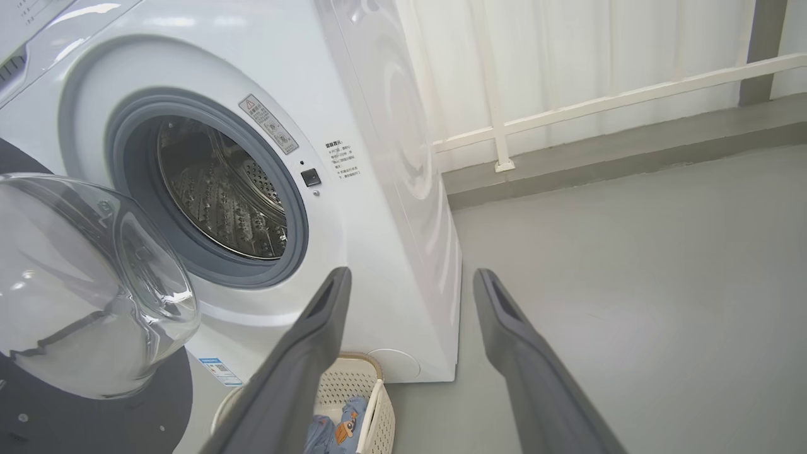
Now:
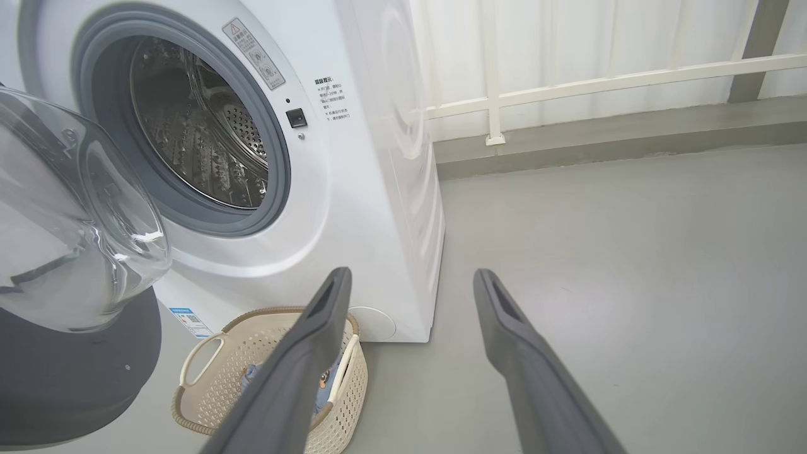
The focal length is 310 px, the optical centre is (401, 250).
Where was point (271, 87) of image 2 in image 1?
[286, 152]
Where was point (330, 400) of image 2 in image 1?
[358, 450]
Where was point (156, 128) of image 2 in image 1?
[183, 189]
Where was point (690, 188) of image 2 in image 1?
[711, 198]
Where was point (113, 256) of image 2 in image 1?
[145, 319]
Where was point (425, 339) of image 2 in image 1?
[450, 378]
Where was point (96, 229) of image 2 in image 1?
[130, 295]
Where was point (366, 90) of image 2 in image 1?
[374, 147]
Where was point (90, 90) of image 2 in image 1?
[122, 165]
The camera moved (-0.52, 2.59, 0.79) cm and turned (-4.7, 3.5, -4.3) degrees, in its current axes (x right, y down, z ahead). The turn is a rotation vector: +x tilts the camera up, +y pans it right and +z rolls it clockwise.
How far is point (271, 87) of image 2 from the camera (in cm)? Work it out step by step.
Match in image 1: (286, 152)
Lens distortion: small
Corrected for the turn = (286, 152) rotated by (4.7, -3.5, 4.3) degrees = (269, 111)
Shift in y = 111 - 87 = 24 px
Pixels from centre = 111 - 250 = -139 px
Depth = (focal length * move down - pixels from centre * move ahead) / shift = (310 * 2.59 - (-139) * 0.79) / 24 = (802.9 - (-109.81)) / 24 = 912.71 / 24 = 38.0 cm
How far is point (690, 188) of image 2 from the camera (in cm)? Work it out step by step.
Match in image 1: (711, 198)
Lens distortion: too large to triangulate
Depth: about 84.5 cm
